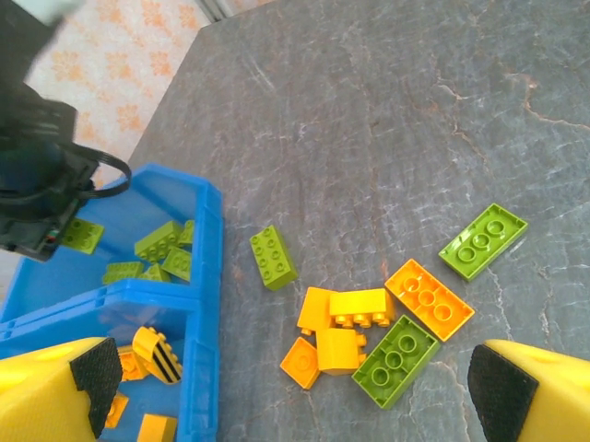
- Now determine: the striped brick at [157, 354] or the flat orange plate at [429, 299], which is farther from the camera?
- the striped brick
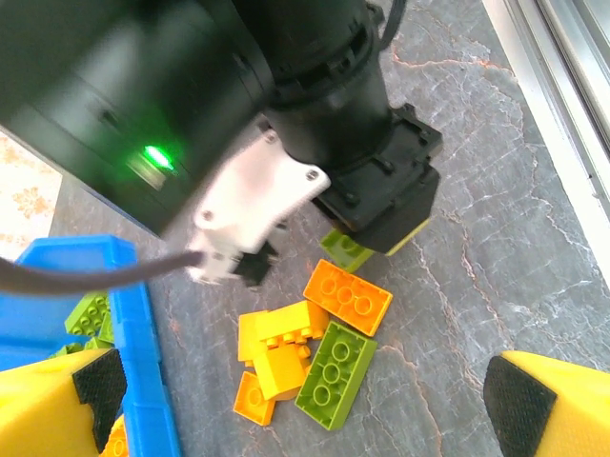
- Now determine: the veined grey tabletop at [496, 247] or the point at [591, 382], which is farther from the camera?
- the veined grey tabletop at [496, 247]
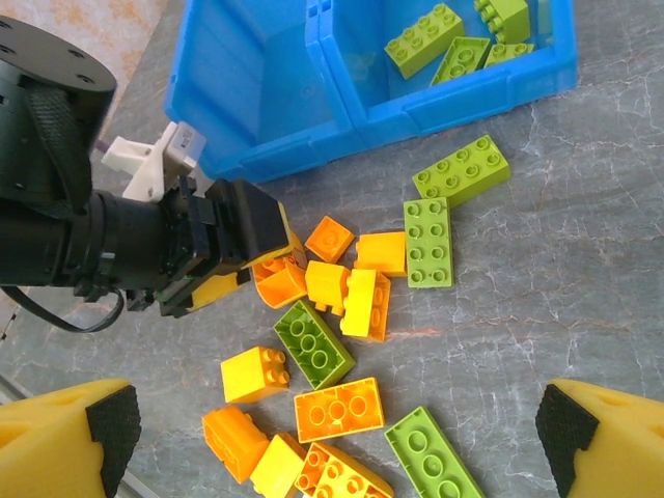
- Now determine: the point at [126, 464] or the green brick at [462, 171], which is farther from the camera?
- the green brick at [462, 171]
